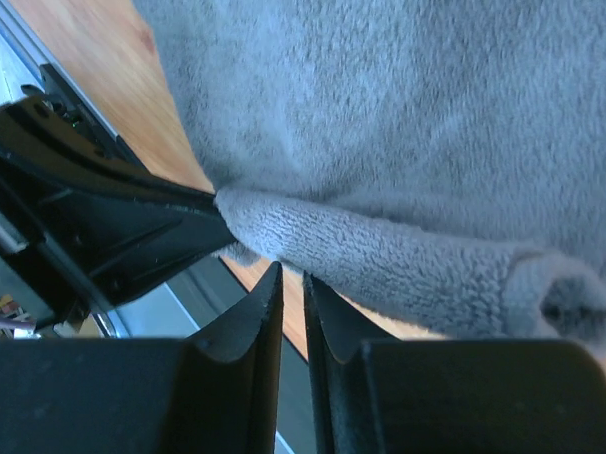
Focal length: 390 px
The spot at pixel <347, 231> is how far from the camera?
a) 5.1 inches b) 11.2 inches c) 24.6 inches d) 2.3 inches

a

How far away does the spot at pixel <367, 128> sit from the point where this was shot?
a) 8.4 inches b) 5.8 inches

b

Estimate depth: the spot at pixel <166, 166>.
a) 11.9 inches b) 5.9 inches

a

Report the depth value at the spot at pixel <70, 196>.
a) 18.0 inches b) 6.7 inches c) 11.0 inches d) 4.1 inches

b

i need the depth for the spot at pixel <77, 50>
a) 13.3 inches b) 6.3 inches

a

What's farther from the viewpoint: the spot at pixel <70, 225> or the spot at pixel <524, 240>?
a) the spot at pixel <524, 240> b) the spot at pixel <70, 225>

b

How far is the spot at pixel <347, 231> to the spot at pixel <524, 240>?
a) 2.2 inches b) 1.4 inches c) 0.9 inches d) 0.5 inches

a

